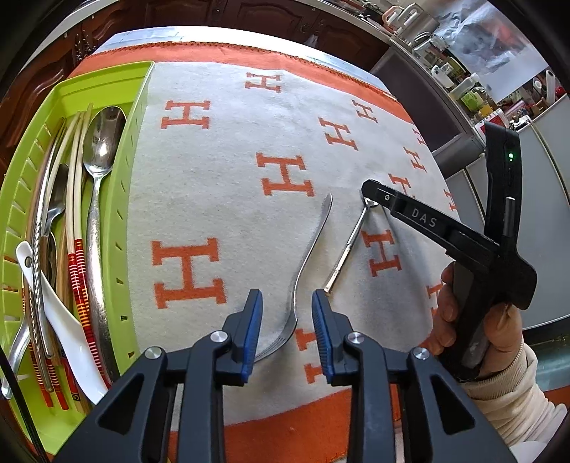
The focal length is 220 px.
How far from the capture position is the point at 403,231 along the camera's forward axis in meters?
0.23

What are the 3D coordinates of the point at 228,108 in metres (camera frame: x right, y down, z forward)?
(-0.056, -0.137, 0.189)

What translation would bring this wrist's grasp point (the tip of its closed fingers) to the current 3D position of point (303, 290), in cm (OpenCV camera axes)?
(1.5, 0.1, 2.7)

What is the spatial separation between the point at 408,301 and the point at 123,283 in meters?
0.25

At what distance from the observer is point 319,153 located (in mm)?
212

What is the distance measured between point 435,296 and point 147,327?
11.58 inches

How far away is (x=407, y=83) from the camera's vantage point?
0.62 metres

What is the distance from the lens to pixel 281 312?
0.480 ft

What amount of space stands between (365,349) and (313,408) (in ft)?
0.34

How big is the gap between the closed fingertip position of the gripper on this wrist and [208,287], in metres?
0.05

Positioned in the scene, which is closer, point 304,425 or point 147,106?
point 304,425

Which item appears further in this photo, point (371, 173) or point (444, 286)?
point (371, 173)

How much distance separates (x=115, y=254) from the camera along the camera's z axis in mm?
91

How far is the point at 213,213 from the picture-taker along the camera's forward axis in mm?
151

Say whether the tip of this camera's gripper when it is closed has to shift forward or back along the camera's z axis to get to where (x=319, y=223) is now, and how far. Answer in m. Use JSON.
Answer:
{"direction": "forward", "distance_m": 0.052}

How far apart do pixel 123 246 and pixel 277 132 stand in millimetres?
172

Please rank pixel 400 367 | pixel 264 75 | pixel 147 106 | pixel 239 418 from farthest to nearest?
pixel 264 75
pixel 147 106
pixel 239 418
pixel 400 367

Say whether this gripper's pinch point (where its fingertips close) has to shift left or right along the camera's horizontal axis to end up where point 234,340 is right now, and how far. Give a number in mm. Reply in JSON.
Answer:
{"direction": "left", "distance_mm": 19}

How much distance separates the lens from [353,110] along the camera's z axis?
28.1 centimetres

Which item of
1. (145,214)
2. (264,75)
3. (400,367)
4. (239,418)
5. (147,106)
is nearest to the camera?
(400,367)

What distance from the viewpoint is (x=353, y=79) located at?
336 millimetres

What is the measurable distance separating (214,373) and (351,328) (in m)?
0.06

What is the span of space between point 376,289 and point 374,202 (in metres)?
0.09

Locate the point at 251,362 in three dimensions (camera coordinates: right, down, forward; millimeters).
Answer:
(-13, 47, 77)

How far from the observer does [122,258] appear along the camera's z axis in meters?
0.11

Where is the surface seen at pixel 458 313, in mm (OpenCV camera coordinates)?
(139, 57, 126)

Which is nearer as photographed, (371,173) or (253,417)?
(253,417)
